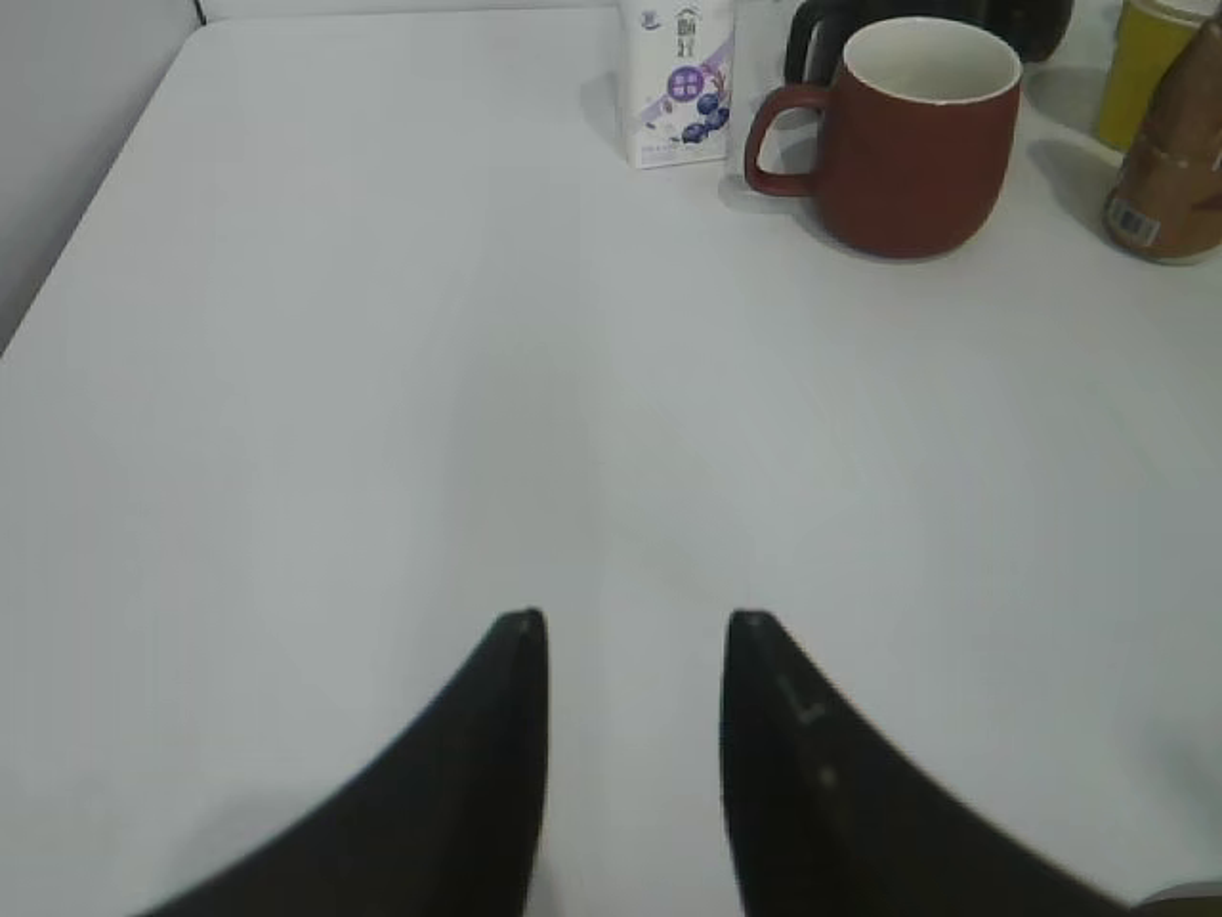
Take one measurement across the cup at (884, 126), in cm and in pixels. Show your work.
Actual size ~ 10.8 cm
Edges: (775, 90), (1005, 167)
Apparent size = sqrt((1005 - 775)**2 + (167 - 90)**2) = 243 px
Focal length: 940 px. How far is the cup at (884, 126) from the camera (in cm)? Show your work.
Depth = focal length * actual size / apparent size = 940 * 10.8 / 243 = 41.8 cm
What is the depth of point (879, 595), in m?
0.329
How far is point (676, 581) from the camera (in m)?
0.335
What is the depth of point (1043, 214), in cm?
47.6
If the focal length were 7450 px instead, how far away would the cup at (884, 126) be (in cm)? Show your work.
Depth = focal length * actual size / apparent size = 7450 * 10.8 / 243 = 331.1 cm
